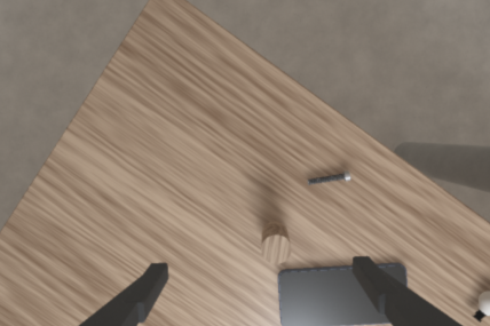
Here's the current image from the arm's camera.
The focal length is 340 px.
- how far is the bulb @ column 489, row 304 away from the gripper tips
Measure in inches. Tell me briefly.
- Looks like 14.6 inches.
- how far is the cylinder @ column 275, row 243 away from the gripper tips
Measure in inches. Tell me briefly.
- Looks like 7.6 inches.
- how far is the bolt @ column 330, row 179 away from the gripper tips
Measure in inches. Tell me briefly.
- Looks like 9.7 inches.
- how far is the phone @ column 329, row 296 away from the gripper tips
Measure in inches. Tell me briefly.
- Looks like 11.1 inches.
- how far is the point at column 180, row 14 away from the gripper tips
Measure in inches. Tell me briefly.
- Looks like 13.1 inches.
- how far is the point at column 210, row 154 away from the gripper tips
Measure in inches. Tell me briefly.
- Looks like 10.0 inches.
